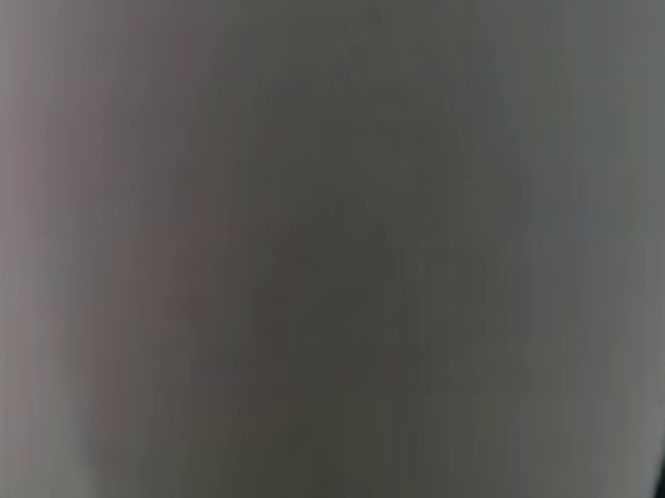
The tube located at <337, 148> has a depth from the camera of 5.0 centimeters.
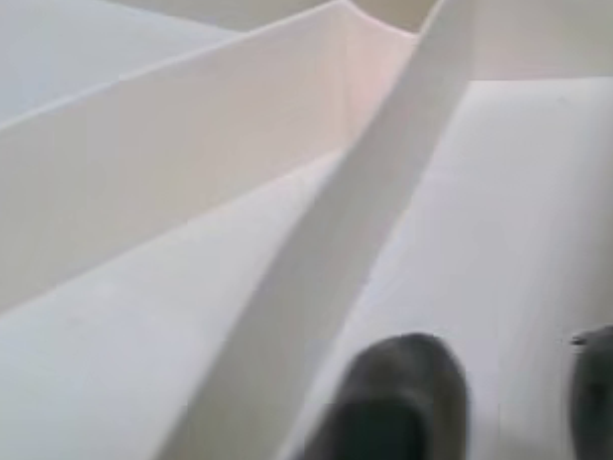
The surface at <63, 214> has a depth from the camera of 16.3 centimeters.
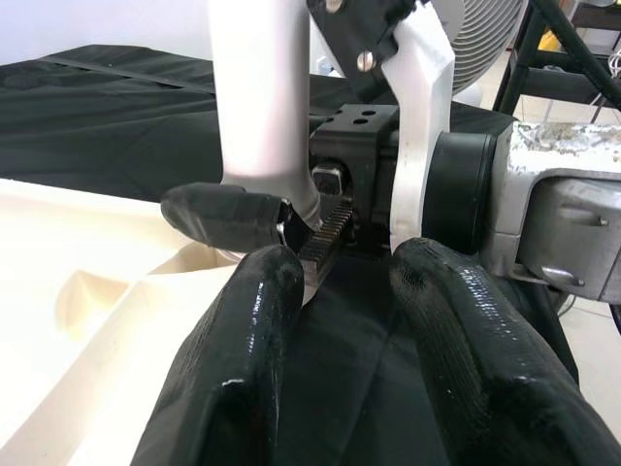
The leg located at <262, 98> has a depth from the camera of 15.1 centimeters.
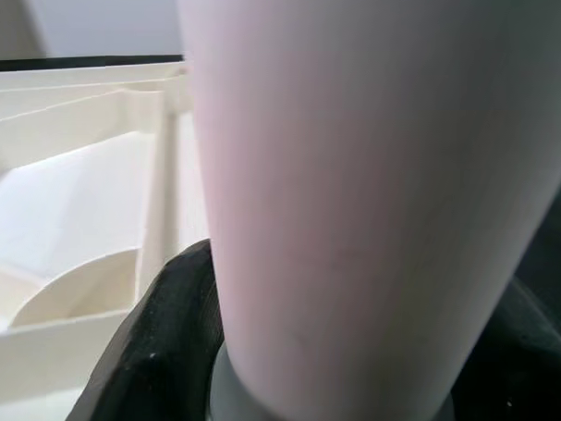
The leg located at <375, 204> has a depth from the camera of 4.4 centimeters.
